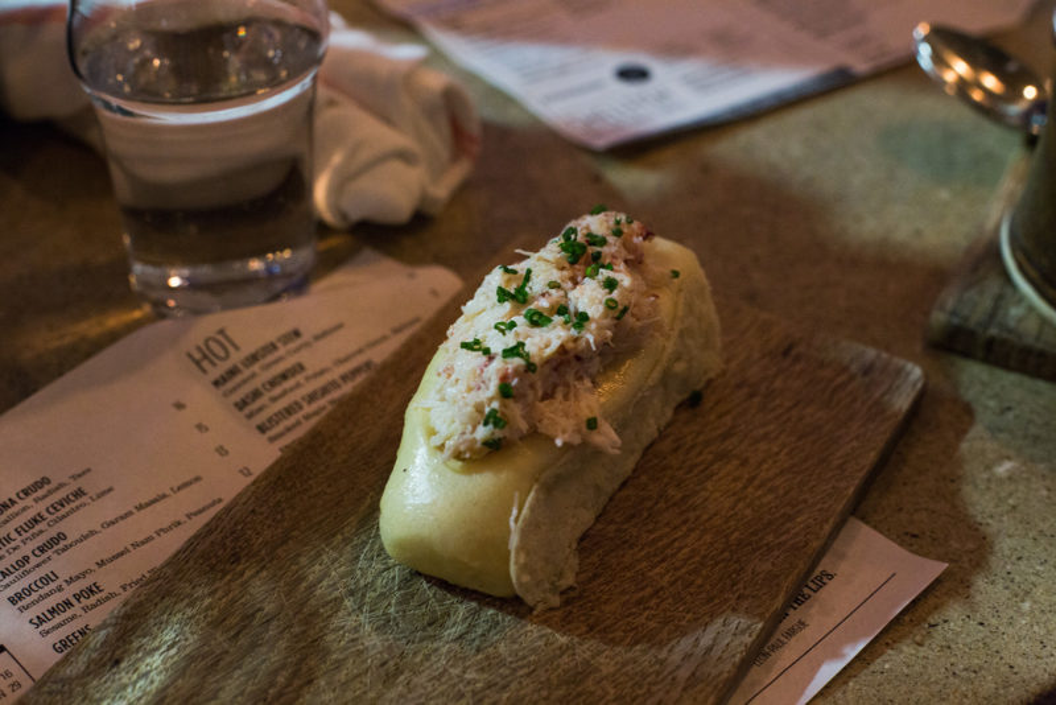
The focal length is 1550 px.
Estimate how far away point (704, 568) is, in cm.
43.4
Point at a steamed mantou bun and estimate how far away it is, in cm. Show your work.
Position in the image: (547, 405)
Endpoints: (428, 572), (661, 239)
Span in pixels = √((661 - 428)² + (572 - 239)²) = 406 px
True span ≈ 11.2 cm
Distance from the camera = focal length · true span / span in pixels = 1550 · 11.2 / 406 = 42.8 cm
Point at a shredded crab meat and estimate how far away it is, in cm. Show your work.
Position in the image: (544, 341)
Endpoints: (446, 457), (642, 225)
Span in pixels = √((642 - 446)² + (457 - 225)²) = 304 px
True span ≈ 8.4 cm
Distance from the camera = focal length · true span / span in pixels = 1550 · 8.4 / 304 = 42.8 cm
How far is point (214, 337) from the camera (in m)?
0.509
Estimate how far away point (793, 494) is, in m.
0.454
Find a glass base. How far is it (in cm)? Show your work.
Position in the image: (222, 283)
Endpoints: (136, 292), (310, 271)
Span in pixels = √((310 - 136)² + (292 - 271)²) = 175 px
True span ≈ 6.1 cm
Distance from the camera = focal length · true span / span in pixels = 1550 · 6.1 / 175 = 54.0 cm
